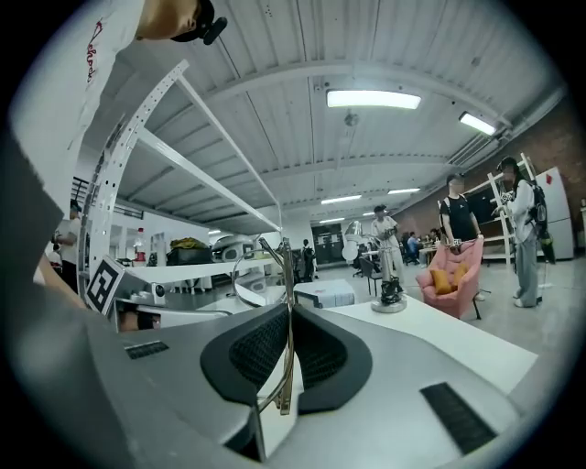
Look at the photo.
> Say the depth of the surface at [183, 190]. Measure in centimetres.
Estimated at 63.6 centimetres.
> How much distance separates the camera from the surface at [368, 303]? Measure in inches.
Approximately 21.6 inches.
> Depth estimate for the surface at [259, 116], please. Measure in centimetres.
Looks like 156.2 centimetres.
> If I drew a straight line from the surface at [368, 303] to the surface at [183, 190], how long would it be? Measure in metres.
About 1.113 metres, straight-line.
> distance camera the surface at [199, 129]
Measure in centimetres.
The surface at [199, 129] sits about 65.6 centimetres away.
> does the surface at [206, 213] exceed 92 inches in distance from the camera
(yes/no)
no
